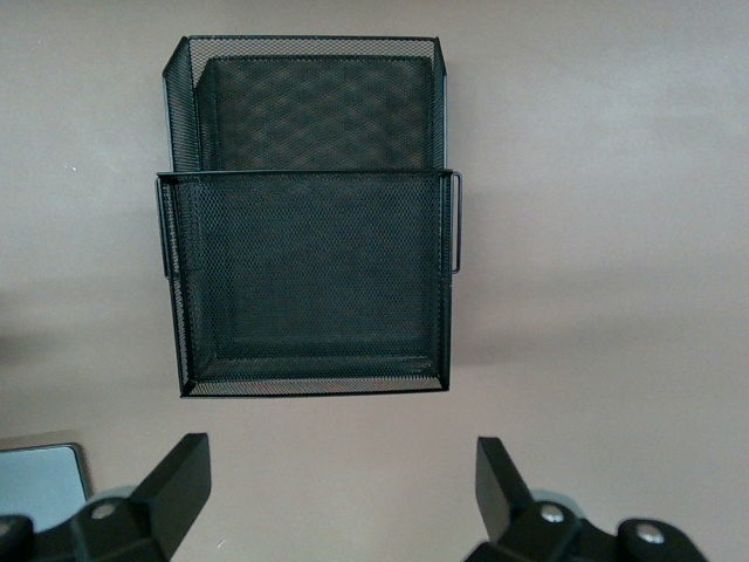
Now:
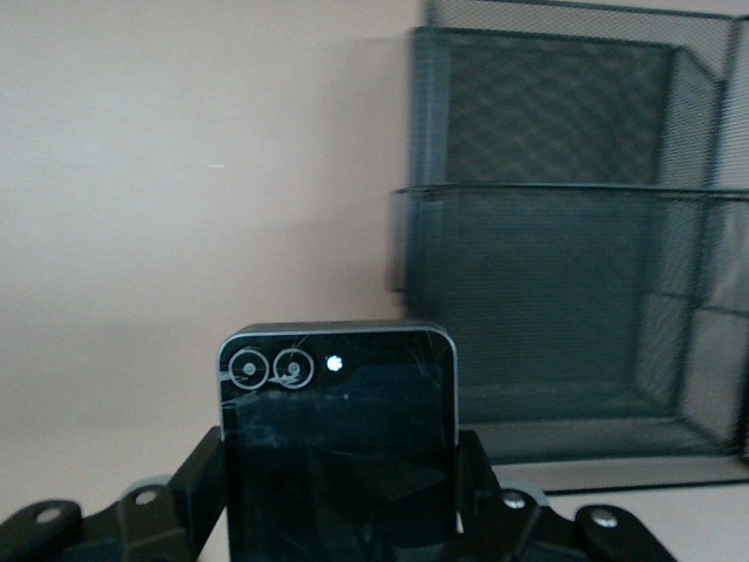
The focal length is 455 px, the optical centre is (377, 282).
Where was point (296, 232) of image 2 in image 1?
[138, 216]
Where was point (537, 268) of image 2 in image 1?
[330, 240]
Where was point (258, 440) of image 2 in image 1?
moved
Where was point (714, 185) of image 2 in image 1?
[442, 168]
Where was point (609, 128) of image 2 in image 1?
[380, 125]
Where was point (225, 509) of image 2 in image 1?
on the gripper
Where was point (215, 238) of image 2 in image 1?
[78, 222]
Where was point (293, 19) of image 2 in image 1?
[121, 55]
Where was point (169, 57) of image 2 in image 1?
[31, 88]
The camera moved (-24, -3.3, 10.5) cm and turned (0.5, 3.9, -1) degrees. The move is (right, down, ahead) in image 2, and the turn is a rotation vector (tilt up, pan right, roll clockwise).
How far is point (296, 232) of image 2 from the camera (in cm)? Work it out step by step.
Same point in image 1: (138, 216)
Lens distortion: small
Without the rotation = (138, 216) rotated by (-0.5, -3.9, 1) degrees = (99, 213)
Disparity in x = 99 − 296 = -197 px
Pixels from centre = 99 − 377 = -278 px
Depth = (focal length × move right − pixels from centre × move ahead) / disparity = (455 × (-24) − (-278) × 10.5) / (-197) = (-10920 − (-2919)) / (-197) = -8001 / (-197) = 40.6 cm
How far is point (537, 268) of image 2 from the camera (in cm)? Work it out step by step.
Same point in image 1: (330, 240)
Lens distortion: small
Without the rotation = (330, 240) rotated by (-0.5, -3.9, 1) degrees = (299, 243)
Disparity in x = 299 − 537 = -238 px
Pixels from centre = 299 − 377 = -78 px
Depth = (focal length × move right − pixels from centre × move ahead) / disparity = (455 × (-24) − (-78) × 10.5) / (-238) = (-10920 − (-819)) / (-238) = -10101 / (-238) = 42.4 cm
